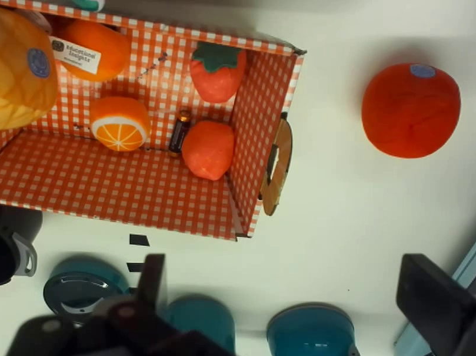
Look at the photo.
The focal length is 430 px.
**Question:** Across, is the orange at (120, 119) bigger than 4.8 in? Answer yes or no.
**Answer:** no

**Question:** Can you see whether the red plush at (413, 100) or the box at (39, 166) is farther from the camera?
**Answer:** box

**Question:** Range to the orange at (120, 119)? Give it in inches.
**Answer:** 15.4

